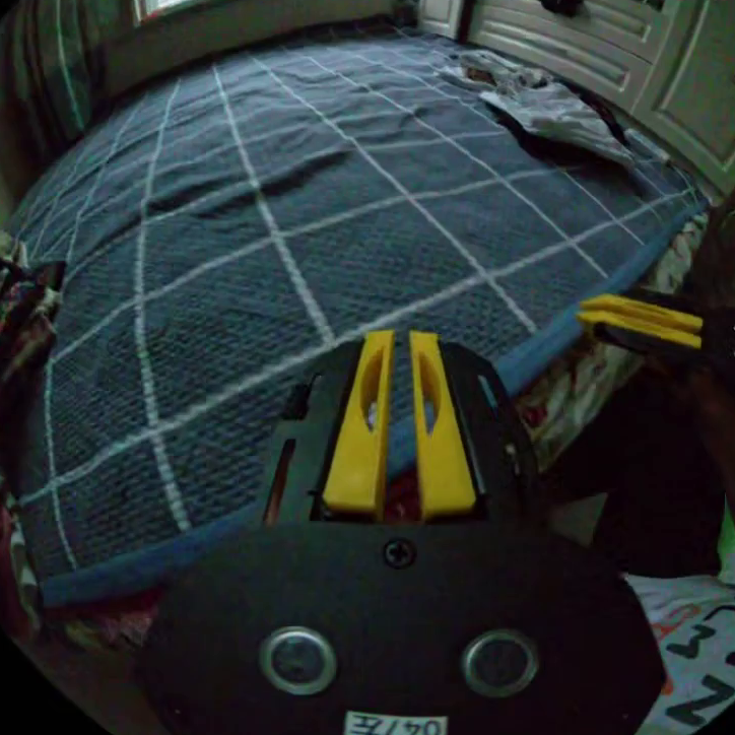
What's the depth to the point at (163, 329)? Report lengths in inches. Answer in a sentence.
Relative to the camera, the point at (163, 329) sits at a depth of 10.3 in.
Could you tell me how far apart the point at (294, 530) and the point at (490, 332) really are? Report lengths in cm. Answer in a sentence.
The distance of the point at (294, 530) from the point at (490, 332) is about 27.1 cm.
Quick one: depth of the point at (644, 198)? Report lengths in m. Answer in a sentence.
From the lens, the point at (644, 198) is about 0.407 m away.
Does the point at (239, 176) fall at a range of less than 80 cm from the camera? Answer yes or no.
yes
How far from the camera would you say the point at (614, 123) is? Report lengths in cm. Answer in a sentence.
The camera sees the point at (614, 123) at a depth of 49.3 cm.
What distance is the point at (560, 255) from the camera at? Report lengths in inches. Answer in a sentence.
From where the picture was taken, the point at (560, 255) is about 12.7 in away.
